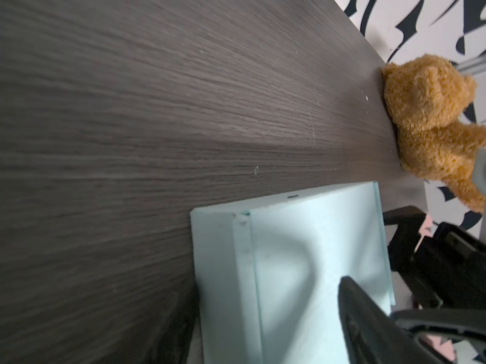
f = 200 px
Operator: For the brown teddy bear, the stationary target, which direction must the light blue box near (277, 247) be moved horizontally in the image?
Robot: right
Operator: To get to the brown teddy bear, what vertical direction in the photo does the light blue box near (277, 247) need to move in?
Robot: up
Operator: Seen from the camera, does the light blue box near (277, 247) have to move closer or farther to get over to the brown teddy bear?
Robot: farther
